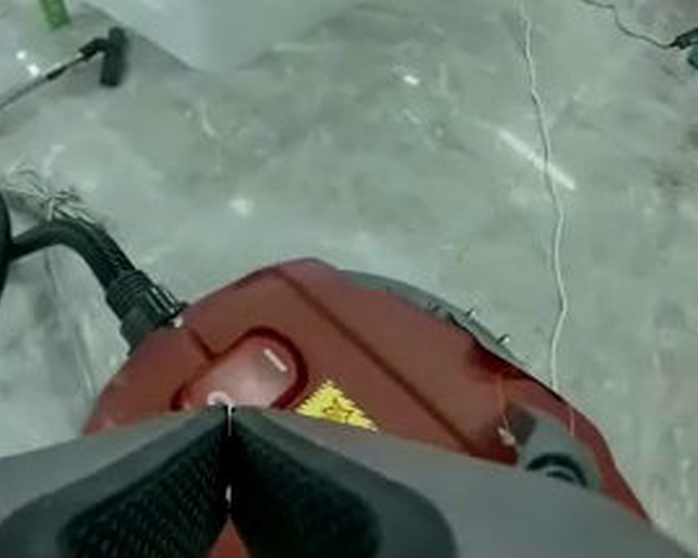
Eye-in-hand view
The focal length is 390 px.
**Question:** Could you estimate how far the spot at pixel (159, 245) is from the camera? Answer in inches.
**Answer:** 25.2 in

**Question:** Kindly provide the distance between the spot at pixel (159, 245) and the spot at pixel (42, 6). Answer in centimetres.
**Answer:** 102.0 cm

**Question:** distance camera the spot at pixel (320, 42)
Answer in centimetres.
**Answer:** 99.2 cm

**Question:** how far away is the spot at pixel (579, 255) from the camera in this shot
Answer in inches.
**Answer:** 32.6 in

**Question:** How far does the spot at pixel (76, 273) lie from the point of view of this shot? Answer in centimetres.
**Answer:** 58.2 cm

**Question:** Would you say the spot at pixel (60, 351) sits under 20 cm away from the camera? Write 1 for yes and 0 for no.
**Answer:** 0

